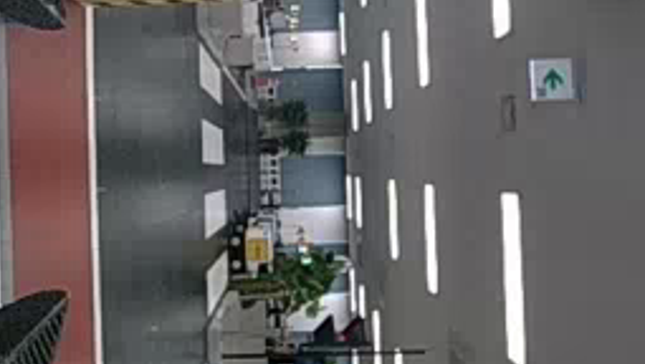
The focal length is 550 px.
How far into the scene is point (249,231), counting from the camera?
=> 29.3 ft
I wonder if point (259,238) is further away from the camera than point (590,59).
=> yes
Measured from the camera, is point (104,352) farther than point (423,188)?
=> no
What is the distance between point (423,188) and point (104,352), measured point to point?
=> 15.4 ft
